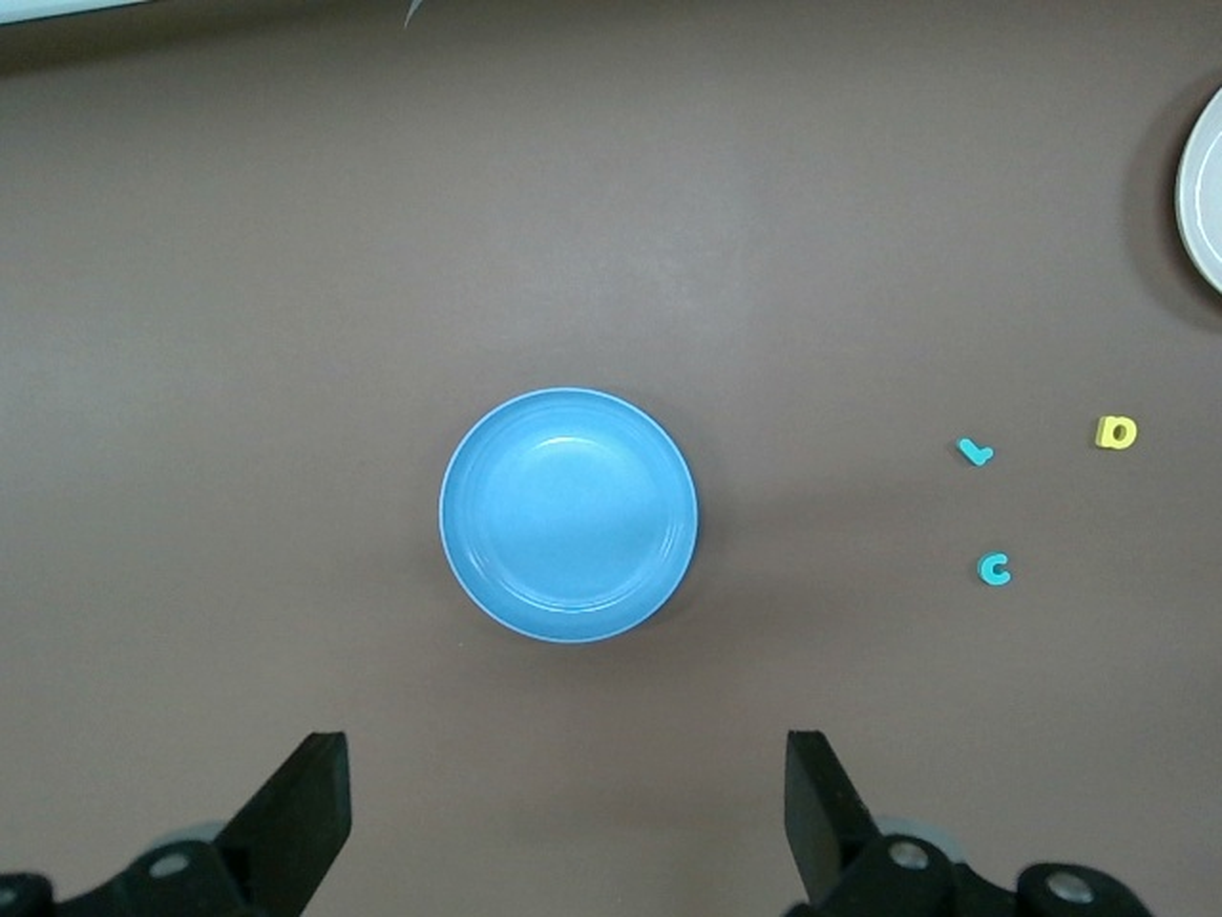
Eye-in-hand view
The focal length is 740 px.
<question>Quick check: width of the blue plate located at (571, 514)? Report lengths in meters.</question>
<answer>0.197 m</answer>
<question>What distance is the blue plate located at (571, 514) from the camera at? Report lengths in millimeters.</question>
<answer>582 mm</answer>
